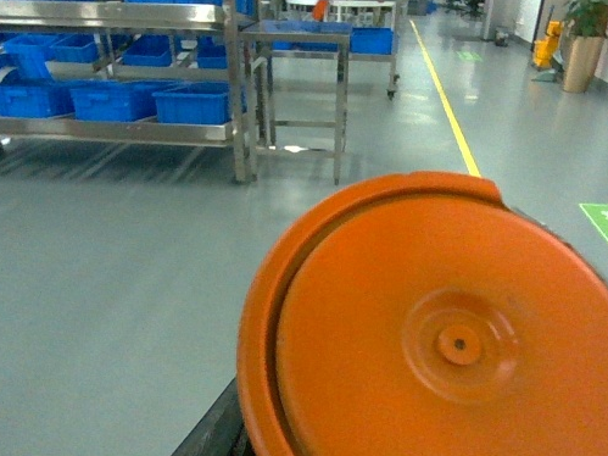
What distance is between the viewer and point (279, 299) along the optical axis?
69 mm

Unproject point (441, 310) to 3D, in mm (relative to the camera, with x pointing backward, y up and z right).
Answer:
(-69, -12, 20)

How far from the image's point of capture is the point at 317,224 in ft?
0.228

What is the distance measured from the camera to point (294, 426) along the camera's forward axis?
0.067m

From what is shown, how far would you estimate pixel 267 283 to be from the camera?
69mm

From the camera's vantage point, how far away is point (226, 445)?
0.227ft

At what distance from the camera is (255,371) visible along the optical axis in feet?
0.228

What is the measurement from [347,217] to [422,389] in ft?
0.089

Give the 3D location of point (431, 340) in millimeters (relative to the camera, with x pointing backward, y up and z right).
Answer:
(-69, -16, 18)

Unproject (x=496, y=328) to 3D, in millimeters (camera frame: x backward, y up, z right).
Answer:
(-69, -15, 28)

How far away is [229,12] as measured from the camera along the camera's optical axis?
2325mm

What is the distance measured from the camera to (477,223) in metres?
0.068

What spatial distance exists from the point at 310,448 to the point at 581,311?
4.3 cm

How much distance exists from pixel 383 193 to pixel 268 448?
3.9cm

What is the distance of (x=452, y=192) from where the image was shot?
0.226ft
